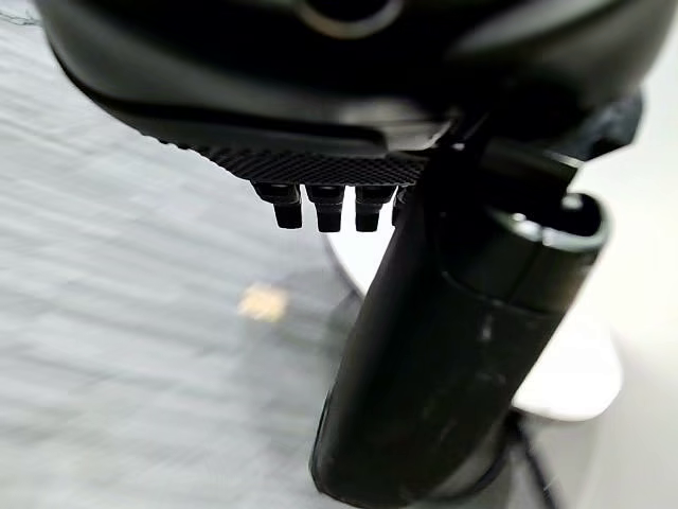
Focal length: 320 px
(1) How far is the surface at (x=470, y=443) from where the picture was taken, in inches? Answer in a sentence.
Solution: Measured from the camera, the surface at (x=470, y=443) is 2.9 inches away.
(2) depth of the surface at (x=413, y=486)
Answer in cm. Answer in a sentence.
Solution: From the lens, the surface at (x=413, y=486) is about 8.5 centimetres away.
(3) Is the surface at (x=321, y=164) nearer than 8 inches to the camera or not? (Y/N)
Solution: Y.
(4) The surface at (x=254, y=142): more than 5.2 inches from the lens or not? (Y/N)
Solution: N.
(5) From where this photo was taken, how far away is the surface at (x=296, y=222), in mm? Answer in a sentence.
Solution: The depth of the surface at (x=296, y=222) is 179 millimetres.
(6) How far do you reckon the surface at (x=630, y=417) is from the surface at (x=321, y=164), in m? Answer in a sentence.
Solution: A string stretched from the surface at (x=630, y=417) to the surface at (x=321, y=164) would measure 0.985 metres.
